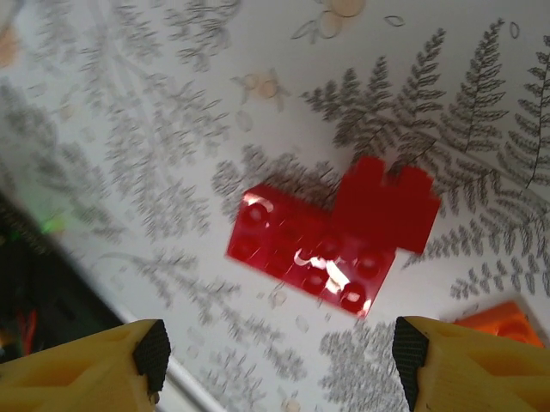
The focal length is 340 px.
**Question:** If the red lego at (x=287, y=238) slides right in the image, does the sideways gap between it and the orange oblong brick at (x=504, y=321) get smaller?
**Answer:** yes

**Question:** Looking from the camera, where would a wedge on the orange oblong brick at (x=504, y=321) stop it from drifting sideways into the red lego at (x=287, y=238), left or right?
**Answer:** left

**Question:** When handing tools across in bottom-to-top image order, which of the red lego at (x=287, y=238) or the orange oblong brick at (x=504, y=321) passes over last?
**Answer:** the red lego

